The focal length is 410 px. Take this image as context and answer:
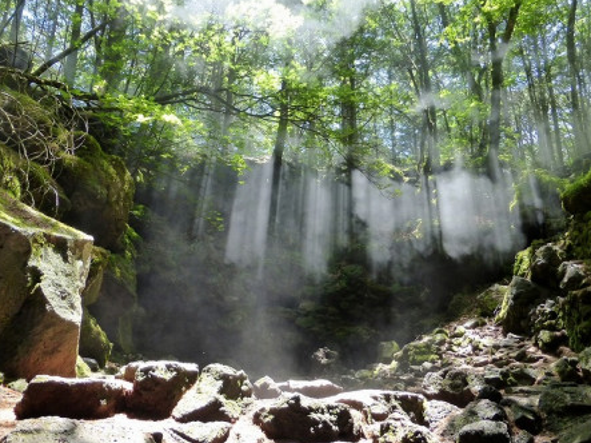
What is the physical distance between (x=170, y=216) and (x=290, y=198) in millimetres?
5457

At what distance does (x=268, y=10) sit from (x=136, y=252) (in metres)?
6.39

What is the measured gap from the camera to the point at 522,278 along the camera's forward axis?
633 cm

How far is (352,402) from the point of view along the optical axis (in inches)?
108

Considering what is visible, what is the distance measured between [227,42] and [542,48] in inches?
311

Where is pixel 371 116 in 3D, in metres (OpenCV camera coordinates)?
(1.46, -2.01, 7.76)

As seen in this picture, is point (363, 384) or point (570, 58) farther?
point (570, 58)

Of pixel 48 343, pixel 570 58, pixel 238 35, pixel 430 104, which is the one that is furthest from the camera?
pixel 430 104

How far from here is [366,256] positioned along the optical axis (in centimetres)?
1330

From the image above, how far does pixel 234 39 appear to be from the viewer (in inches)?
271

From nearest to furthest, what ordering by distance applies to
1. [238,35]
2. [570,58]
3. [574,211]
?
[574,211] → [238,35] → [570,58]

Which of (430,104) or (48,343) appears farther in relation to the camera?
(430,104)

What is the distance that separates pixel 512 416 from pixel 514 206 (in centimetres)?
784

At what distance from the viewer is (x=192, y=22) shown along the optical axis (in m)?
6.63

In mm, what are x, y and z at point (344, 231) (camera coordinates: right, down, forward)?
(1824, 362, 15091)

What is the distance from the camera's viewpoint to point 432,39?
1339 centimetres

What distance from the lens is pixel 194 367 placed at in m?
2.58

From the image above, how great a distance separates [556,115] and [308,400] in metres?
12.7

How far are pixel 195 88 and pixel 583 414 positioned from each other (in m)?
5.69

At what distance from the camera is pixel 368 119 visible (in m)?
7.98

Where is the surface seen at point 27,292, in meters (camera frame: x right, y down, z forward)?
(-1.90, 0.50, 2.86)

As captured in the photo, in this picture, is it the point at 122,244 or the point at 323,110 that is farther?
the point at 122,244

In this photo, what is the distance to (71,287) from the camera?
3248 mm
